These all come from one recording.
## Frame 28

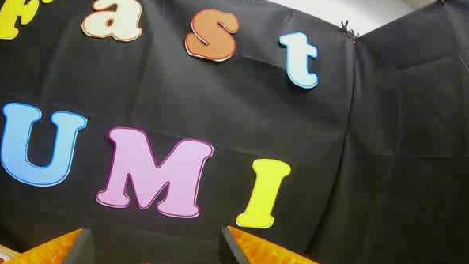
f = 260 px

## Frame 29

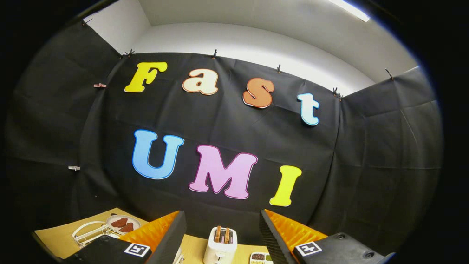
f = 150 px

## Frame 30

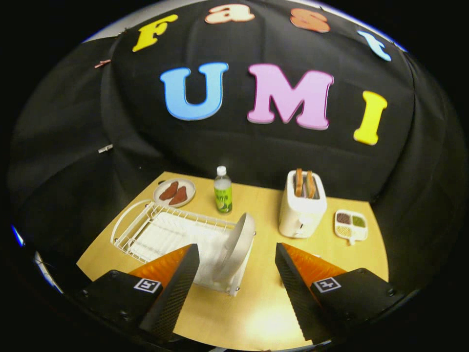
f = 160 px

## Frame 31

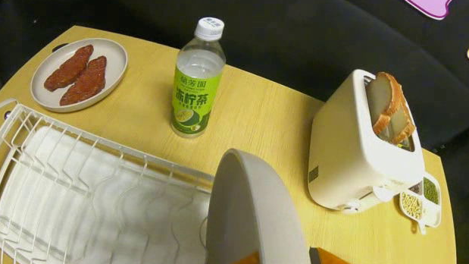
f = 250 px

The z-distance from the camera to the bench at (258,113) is four hundred sixty-eight millimetres.
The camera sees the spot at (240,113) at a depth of four hundred fifty-eight millimetres.
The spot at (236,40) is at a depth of five hundred thirty-nine millimetres.
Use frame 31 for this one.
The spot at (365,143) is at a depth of two hundred sixty-eight millimetres.
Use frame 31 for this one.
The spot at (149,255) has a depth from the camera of two hundred sixty-three millimetres.
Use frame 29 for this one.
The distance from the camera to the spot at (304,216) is eight hundred five millimetres.
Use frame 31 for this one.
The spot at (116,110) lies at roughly three hundred ninety-six millimetres from the camera.
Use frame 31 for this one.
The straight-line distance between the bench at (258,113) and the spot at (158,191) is two hundred forty-eight millimetres.
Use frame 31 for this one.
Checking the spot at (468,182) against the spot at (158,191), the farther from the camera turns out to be the spot at (468,182).
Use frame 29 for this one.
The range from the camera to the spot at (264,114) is nine hundred forty-six millimetres.
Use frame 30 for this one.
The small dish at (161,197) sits six hundred forty-seven millimetres from the camera.
